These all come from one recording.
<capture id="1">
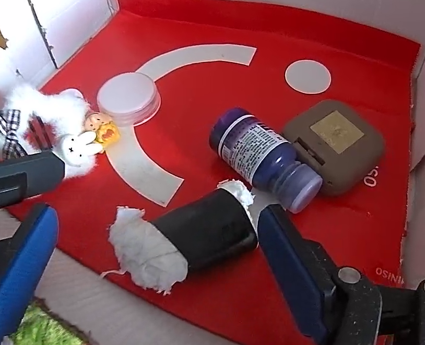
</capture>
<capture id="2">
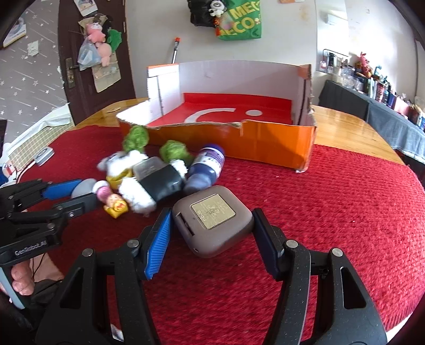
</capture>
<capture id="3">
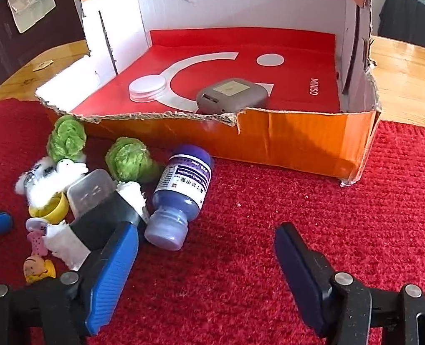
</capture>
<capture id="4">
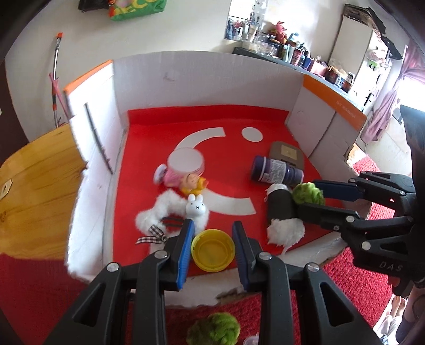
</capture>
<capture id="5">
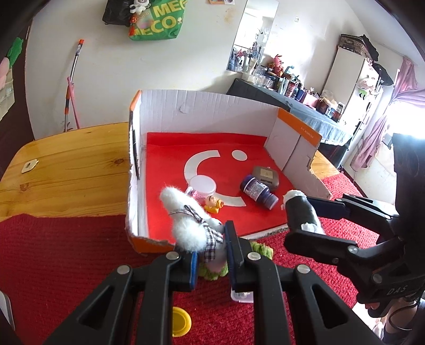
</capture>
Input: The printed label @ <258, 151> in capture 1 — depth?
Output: Approx. 14.7 centimeters.
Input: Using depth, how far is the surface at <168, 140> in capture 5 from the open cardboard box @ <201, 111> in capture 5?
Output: Approx. 8.3 centimeters.
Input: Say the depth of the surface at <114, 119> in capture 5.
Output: Approx. 121.6 centimeters.
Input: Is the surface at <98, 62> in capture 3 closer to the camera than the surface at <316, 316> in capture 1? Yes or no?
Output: No.
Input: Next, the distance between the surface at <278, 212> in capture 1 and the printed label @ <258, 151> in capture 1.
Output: Approx. 4.4 centimeters.
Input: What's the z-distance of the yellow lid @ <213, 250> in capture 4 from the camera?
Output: Approx. 10.4 centimeters.
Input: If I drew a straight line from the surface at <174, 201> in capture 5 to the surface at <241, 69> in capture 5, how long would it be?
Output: Approx. 161.3 centimeters.
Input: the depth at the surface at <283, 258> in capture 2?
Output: Approx. 6.6 centimeters.
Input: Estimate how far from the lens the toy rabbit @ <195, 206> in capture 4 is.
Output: Approx. 11.5 centimeters.
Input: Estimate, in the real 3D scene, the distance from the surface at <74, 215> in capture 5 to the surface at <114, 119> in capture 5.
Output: Approx. 137.3 centimeters.
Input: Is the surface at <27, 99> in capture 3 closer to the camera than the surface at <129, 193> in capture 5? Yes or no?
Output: No.
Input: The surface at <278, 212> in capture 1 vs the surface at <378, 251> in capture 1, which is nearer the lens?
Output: The surface at <278, 212> in capture 1.
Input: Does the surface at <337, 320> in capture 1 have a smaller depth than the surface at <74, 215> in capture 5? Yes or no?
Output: Yes.
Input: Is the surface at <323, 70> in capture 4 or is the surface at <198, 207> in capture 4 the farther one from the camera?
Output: The surface at <323, 70> in capture 4.
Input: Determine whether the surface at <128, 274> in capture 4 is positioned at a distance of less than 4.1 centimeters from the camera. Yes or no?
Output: No.
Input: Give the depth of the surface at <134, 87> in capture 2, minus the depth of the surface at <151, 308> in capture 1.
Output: 150.7 centimeters.
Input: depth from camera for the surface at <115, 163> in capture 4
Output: Approx. 16.4 centimeters.
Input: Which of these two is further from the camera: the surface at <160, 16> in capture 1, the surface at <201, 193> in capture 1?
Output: The surface at <160, 16> in capture 1.
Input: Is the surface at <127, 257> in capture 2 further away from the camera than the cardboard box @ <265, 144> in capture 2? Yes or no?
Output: No.
